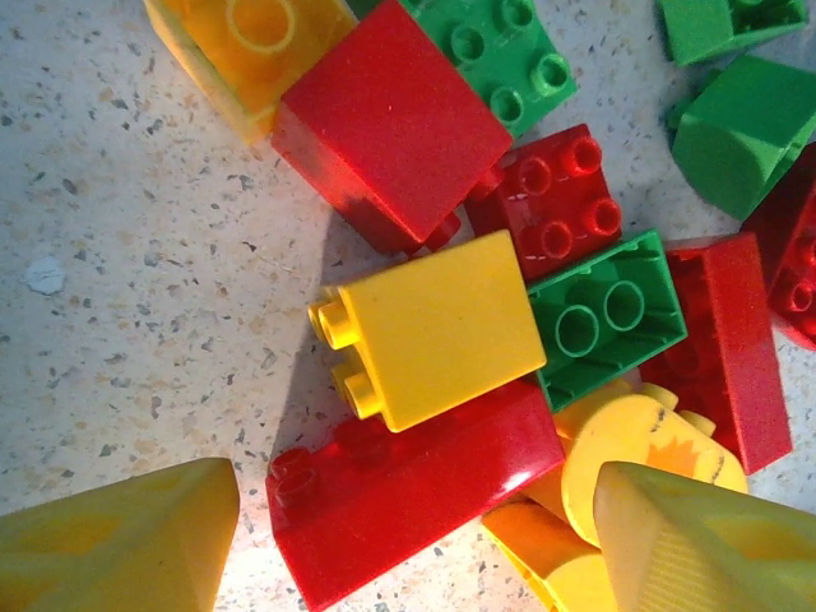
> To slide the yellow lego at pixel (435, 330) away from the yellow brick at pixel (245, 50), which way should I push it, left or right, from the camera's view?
Right.
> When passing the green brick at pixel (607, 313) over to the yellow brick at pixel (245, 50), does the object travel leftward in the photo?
Yes.
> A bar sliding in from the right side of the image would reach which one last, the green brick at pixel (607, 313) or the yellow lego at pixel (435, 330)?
The yellow lego.
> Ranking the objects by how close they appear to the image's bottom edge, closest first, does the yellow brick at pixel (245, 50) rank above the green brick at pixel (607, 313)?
No.
